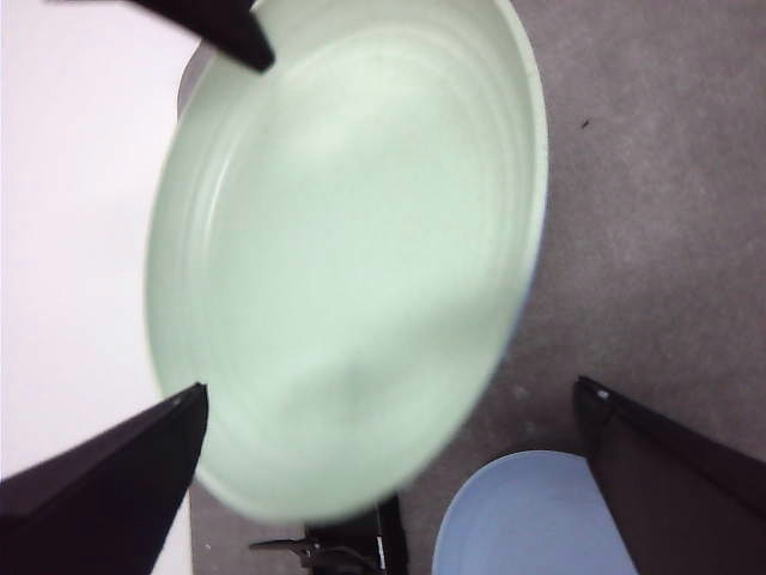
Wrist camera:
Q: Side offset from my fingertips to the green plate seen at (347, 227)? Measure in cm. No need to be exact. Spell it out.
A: Two centimetres to the left
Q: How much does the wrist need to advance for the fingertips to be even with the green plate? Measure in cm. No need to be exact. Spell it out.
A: Twelve centimetres
